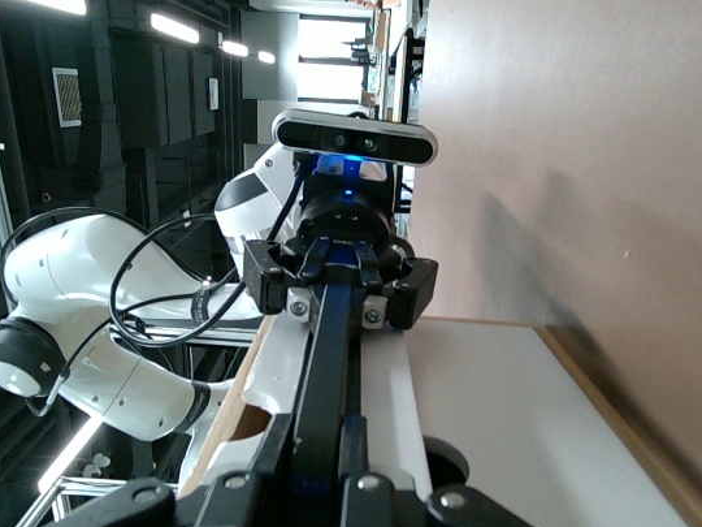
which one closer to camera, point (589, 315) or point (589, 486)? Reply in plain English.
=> Point (589, 486) is in front.
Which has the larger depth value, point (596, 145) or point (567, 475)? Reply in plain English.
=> I'd go with point (596, 145).
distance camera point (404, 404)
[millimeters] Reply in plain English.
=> I'd estimate 210 mm.
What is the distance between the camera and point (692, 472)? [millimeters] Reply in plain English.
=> Roughly 208 mm.
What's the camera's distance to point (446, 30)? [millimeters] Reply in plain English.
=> Roughly 929 mm.
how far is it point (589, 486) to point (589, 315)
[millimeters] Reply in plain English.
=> Straight line: 131 mm.
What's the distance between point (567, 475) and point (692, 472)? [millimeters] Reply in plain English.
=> I get 54 mm.
